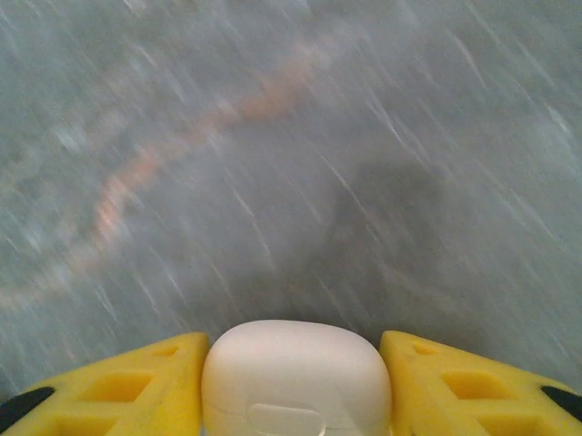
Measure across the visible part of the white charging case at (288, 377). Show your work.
True span ~ 4.2 cm
Endpoints: (203, 377), (388, 377)
Span in pixels = 388 - 203 = 185 px
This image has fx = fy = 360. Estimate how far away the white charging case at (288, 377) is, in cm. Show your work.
Distance from the camera = focal length * true span / span in pixels = 360 * 4.2 / 185 = 8.2 cm
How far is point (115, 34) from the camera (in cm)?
11.1
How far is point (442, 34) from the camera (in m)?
0.088
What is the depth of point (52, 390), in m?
0.063
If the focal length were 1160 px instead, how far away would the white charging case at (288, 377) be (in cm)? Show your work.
Distance from the camera = focal length * true span / span in pixels = 1160 * 4.2 / 185 = 26.3 cm
